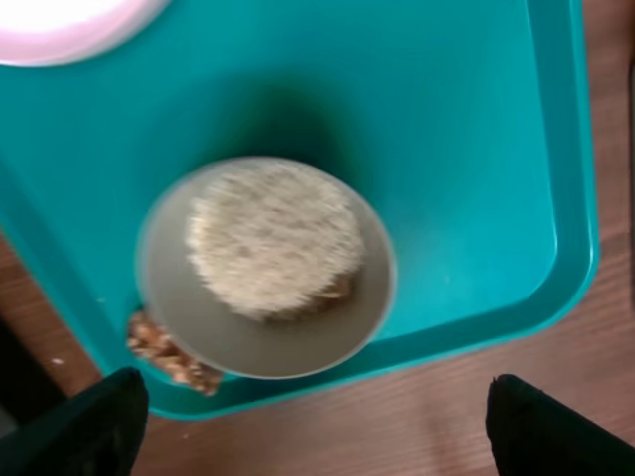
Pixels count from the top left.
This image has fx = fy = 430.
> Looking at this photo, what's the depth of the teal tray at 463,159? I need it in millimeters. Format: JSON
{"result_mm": 226}
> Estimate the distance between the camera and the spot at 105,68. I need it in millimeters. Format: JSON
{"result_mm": 210}
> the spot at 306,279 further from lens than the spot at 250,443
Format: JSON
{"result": false}
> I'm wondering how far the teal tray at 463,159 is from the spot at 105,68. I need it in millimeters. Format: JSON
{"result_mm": 187}
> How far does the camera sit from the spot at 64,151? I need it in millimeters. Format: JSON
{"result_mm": 228}
